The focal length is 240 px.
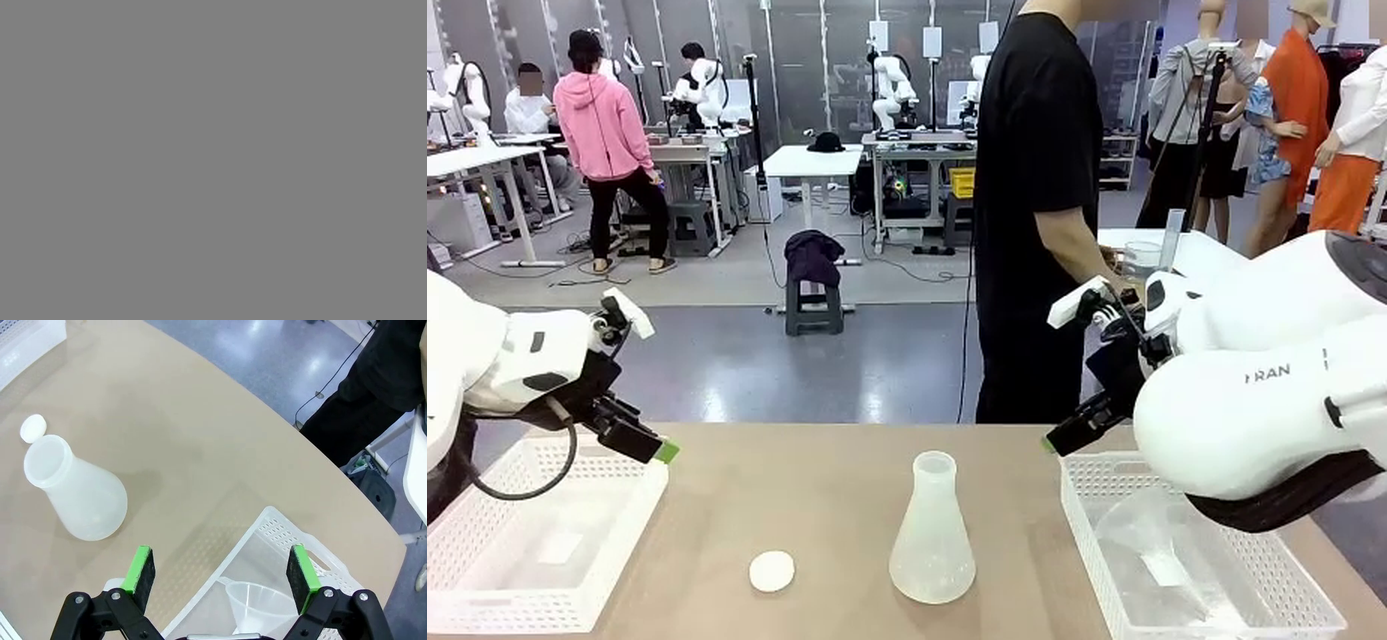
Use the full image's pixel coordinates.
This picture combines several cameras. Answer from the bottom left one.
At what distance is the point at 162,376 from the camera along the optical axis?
16.50 inches

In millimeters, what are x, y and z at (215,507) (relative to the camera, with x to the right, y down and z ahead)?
(1, 33, 357)

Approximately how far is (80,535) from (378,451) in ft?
6.829

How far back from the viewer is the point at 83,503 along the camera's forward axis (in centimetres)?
22.4

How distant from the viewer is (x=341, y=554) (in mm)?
369

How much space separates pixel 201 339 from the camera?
1669 mm

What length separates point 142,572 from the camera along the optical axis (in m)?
0.124

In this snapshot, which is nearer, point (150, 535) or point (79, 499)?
point (79, 499)

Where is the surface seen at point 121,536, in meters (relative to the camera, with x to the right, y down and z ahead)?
(-0.131, 0.073, 0.319)

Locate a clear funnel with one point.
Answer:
(257, 603)

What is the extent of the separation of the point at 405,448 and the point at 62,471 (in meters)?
2.525

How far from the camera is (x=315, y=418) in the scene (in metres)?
0.922

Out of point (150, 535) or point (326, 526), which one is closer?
point (150, 535)

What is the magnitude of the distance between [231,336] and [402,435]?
1861 mm

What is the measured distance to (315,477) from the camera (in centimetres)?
40.8

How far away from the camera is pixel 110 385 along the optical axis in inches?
15.49

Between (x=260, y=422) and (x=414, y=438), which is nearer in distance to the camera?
(x=260, y=422)

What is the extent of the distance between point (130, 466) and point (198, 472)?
0.354 ft
